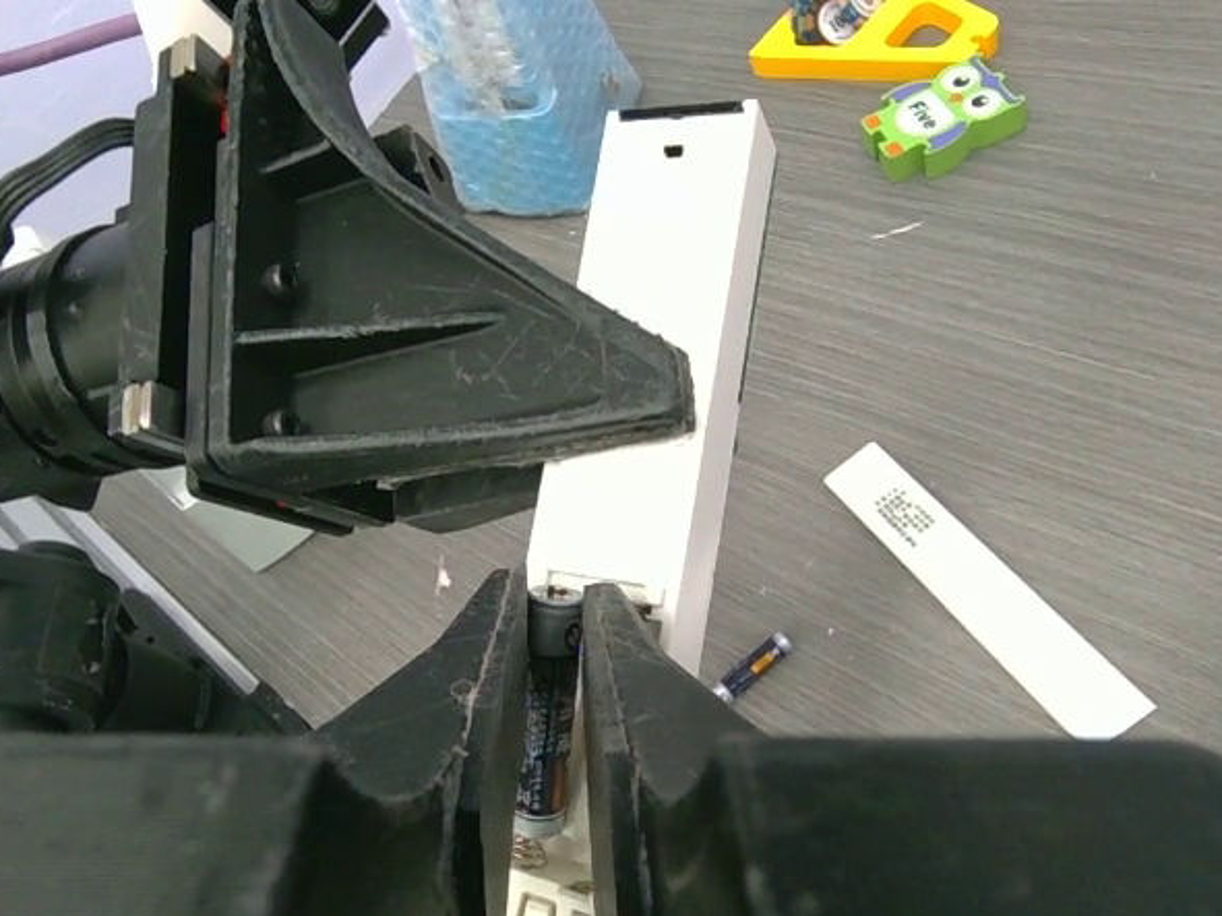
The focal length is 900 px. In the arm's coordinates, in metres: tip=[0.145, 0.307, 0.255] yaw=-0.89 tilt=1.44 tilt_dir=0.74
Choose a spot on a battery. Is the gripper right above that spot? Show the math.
Battery: pixel (555, 604)
Where the gripper would land: (551, 600)
Offset right in the image ≈ 0.004 m
Offset up in the image ≈ -0.003 m
Image right, in the arm's axes = (cos(yaw), sin(yaw)) = (cos(-0.89), sin(-0.89)) = (0.629, -0.777)
Image up, in the arm's axes = (-sin(yaw), cos(yaw)) = (0.777, 0.629)
Move = offset right × image right + offset up × image up = 0.004 × (0.629, -0.777) + (-0.003) × (0.777, 0.629) = (0.000, -0.005) m
Target = tip + move = (0.145, 0.307) + (0.000, -0.005) = (0.145, 0.302) m
Length of the move = √(0.000² + (-0.005)²) = 0.005 m
Lined up (within 0.02 m)? 0.005 < 0.02, so yes
